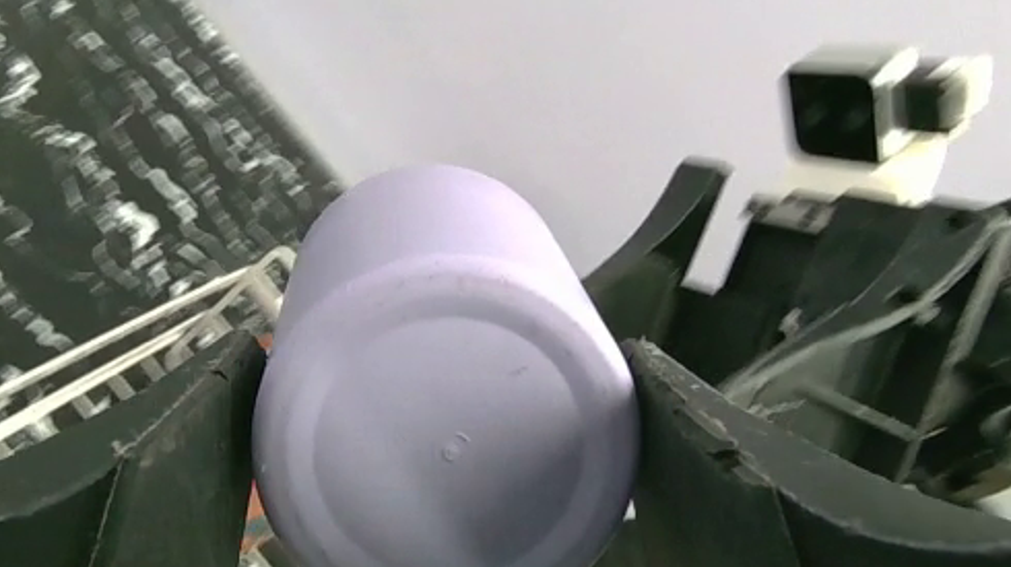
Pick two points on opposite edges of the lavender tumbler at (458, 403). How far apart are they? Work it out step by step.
True size ≈ 5.6 cm
Endpoints: (271, 355), (637, 449)
Apparent size = √((637 − 271)² + (449 − 355)²) = 378 px
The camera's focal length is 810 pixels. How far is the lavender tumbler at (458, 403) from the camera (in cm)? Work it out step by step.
Depth = focal length × true size / apparent size = 810 × 5.6 / 378 = 12.0 cm
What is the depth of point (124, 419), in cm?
9.8
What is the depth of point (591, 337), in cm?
11.7
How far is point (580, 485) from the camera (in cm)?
12.0
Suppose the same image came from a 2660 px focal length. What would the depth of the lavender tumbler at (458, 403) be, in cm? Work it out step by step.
Depth = focal length × true size / apparent size = 2660 × 5.6 / 378 = 39.4 cm
